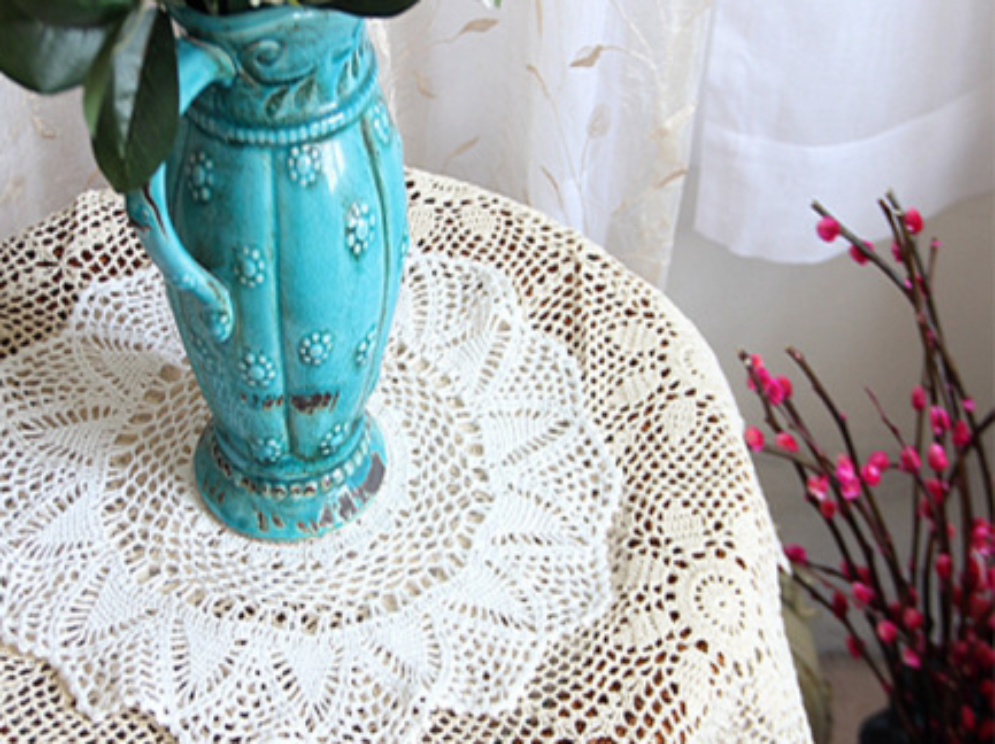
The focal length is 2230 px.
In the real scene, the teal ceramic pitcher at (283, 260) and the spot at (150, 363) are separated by 0.3 m, point to point.
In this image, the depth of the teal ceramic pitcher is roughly 1.2 m.
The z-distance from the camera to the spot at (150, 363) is 1.5 m.
